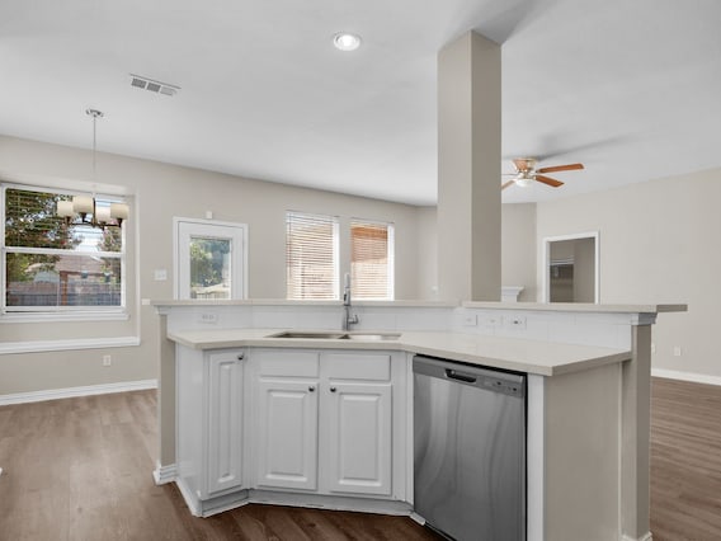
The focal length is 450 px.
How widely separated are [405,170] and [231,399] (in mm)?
4190

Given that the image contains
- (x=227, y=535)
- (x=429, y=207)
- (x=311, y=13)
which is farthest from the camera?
(x=429, y=207)

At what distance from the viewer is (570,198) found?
694 centimetres

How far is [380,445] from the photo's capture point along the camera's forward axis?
222 centimetres

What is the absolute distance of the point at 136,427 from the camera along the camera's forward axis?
369cm

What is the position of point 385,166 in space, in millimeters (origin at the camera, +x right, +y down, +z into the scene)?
(314, -1306, 5619)

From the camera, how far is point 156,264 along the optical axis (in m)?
5.19

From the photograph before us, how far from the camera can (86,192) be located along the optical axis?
514 centimetres

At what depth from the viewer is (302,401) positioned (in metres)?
2.30

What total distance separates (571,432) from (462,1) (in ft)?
7.27

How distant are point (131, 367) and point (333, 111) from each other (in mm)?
3662

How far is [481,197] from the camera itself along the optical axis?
9.06 feet

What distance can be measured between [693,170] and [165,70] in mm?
5951

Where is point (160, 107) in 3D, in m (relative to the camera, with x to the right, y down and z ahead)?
(-1.68, -1.37, 3.75)

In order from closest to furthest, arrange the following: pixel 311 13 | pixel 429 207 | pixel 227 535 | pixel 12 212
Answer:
pixel 227 535 < pixel 311 13 < pixel 12 212 < pixel 429 207

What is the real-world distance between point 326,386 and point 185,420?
2.82 ft

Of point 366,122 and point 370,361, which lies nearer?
point 370,361

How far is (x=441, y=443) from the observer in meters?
1.99

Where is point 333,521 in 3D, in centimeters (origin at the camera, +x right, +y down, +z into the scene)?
(-13, 124, 221)

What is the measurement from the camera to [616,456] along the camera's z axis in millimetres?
1929

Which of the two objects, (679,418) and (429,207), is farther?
(429,207)

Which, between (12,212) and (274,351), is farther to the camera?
(12,212)

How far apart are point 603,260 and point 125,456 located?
20.7 feet
